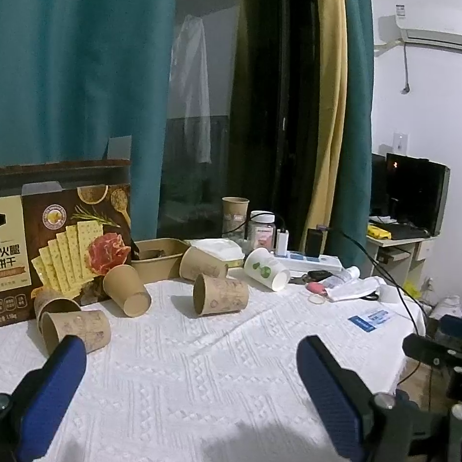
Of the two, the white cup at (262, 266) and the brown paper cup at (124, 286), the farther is the white cup.
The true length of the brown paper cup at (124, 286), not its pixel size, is 99 mm.
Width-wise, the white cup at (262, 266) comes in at 63 mm.
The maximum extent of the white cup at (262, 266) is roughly 102 mm.
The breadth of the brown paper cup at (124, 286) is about 59 mm.
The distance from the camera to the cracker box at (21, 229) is 416 mm.
